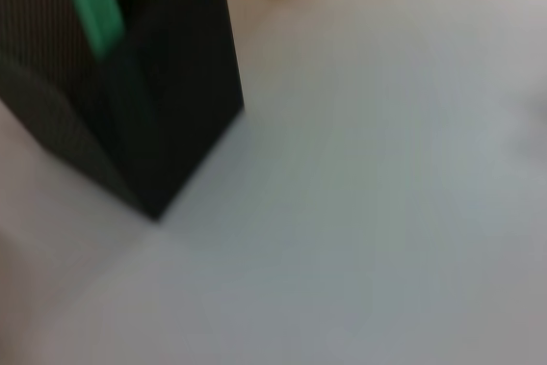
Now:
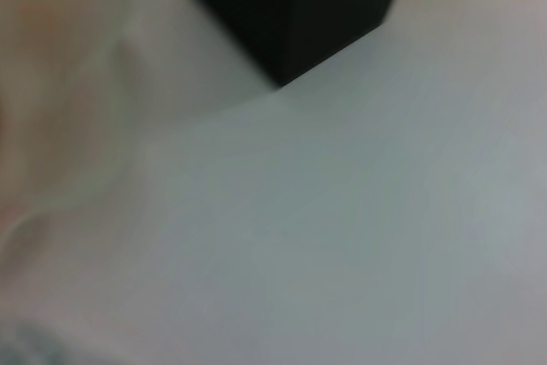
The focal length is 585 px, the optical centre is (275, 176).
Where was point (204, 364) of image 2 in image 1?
out of view
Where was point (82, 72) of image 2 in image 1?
out of view
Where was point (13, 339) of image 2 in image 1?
out of view
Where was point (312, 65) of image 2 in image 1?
[184, 183]
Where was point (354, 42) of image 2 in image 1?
[221, 142]
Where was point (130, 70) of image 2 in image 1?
[5, 257]
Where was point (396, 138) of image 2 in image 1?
[289, 226]
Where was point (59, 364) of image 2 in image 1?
out of view
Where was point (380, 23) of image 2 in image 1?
[240, 113]
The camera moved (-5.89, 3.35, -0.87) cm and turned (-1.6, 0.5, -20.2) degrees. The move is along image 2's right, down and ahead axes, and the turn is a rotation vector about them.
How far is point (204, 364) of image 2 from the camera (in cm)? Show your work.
Same point in image 1: out of view, so can't triangulate
Depth ≈ 22.8 cm
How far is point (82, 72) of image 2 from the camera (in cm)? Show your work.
Same point in image 1: out of view, so can't triangulate
Depth ≈ 26.5 cm
